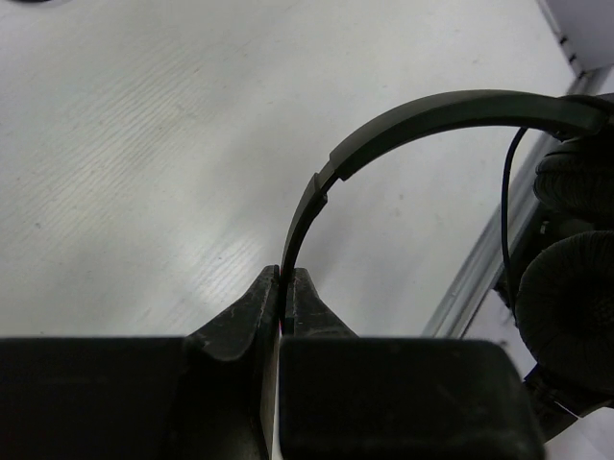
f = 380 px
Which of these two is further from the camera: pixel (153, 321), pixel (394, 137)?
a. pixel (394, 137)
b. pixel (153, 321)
b. pixel (153, 321)
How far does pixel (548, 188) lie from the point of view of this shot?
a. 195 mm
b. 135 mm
b. 135 mm
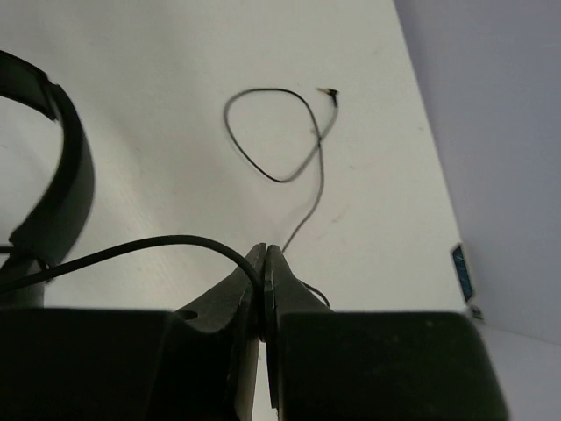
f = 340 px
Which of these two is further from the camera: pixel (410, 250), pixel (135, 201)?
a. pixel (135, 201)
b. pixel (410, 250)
b. pixel (410, 250)
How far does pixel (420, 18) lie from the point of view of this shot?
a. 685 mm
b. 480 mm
b. 480 mm
